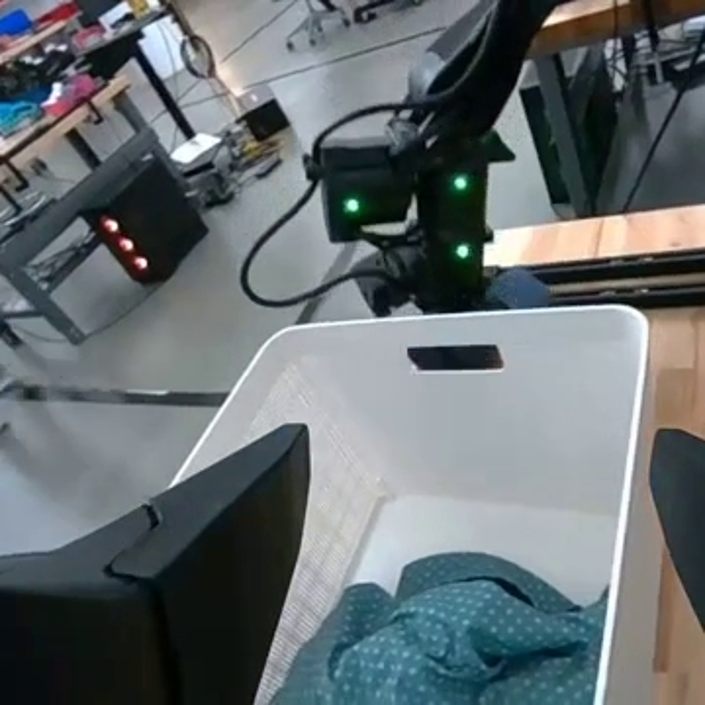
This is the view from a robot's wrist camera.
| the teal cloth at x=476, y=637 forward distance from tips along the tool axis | 0.199 m |
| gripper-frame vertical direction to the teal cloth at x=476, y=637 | down |
